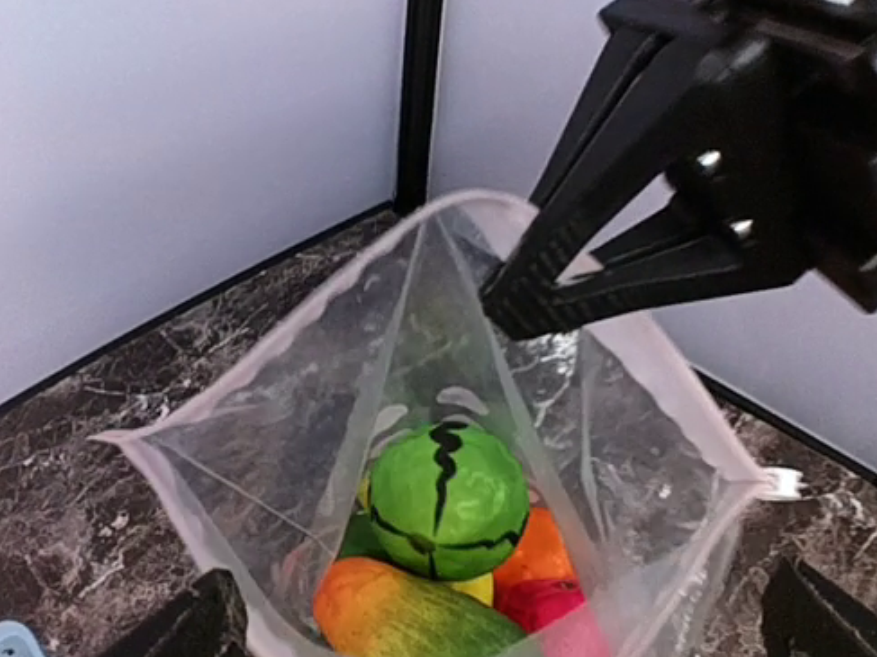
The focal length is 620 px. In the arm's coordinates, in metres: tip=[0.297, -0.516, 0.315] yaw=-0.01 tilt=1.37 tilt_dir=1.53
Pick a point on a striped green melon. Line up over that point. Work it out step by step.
Striped green melon: at (449, 488)
Spot straight below the gripper: below the picture
Offset right in the picture ≈ -0.007 m
Offset up in the picture ≈ 0.114 m
Picture right, in the arm's axes = (cos(yaw), sin(yaw)) = (cos(-0.01), sin(-0.01)) = (1.000, -0.010)
Picture up, in the arm's axes = (-sin(yaw), cos(yaw)) = (0.010, 1.000)
Move = offset right × picture right + offset up × picture up = -0.007 × (1.000, -0.010) + 0.114 × (0.010, 1.000) = (-0.006, 0.114) m
Target = tip + move = (0.297, -0.516) + (-0.006, 0.114) = (0.291, -0.402) m
Distance to move = √((-0.006)² + 0.114²) = 0.114 m
Already lined up (within 0.02 m)? 0.114 ≥ 0.02, so no
